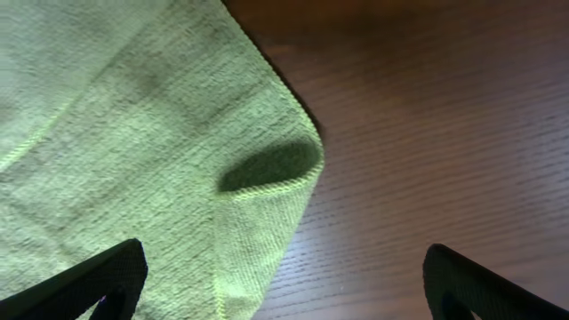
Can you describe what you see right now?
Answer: I see a greenish-grey cloth with a folded corner lying on a brown wooden surface, with two dark gripper tips at the bottom of the view.
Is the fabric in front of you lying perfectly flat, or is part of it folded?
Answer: Part of it is folded over near the edge, leaving a small raised pocket.
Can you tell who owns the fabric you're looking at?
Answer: No, I can't tell who owns it from the picture.
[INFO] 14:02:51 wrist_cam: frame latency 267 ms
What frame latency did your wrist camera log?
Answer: The logged frame latency was 267 ms.
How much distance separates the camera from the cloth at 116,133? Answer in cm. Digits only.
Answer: 14.6
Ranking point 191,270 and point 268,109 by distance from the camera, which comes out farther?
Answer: point 191,270
